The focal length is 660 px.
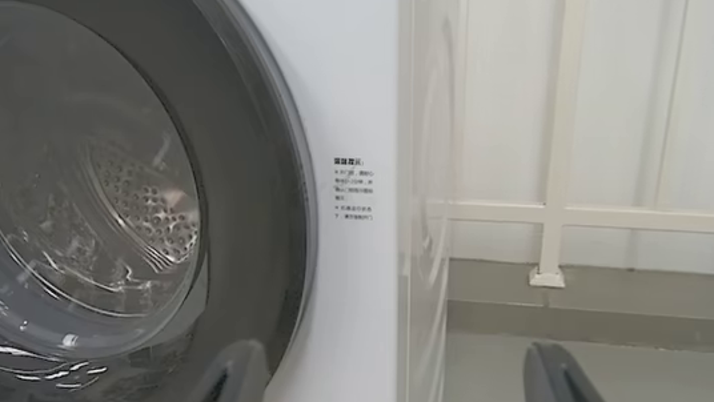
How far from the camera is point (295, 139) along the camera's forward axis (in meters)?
0.468

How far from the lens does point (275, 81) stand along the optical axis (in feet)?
1.506

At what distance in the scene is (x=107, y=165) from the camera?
56.3 cm

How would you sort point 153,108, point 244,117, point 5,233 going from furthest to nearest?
point 5,233
point 153,108
point 244,117

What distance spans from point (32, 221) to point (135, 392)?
18.7 cm

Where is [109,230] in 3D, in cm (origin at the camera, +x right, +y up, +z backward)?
(-21.8, -2.7, -58.3)

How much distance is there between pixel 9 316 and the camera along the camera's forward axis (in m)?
0.630

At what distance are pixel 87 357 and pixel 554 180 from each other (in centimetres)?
103.6

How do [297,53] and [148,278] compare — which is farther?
[148,278]

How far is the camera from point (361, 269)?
19.98 inches

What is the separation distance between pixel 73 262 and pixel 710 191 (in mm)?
1306

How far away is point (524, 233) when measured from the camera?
1507 mm

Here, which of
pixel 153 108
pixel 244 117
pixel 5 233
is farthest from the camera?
pixel 5 233

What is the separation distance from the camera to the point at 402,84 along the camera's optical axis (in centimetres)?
48.0

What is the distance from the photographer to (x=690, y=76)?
138.3 cm

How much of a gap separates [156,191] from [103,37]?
123mm

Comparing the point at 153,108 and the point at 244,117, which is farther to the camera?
the point at 153,108

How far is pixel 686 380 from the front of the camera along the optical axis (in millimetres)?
1133

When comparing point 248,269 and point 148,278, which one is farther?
point 148,278

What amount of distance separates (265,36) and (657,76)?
3.793ft

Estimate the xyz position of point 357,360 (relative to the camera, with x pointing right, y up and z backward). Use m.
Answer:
(-0.001, -0.130, -0.526)

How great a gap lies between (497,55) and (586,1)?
204 millimetres

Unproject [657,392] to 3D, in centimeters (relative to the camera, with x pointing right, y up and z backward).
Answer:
(52.4, -33.1, -109.8)
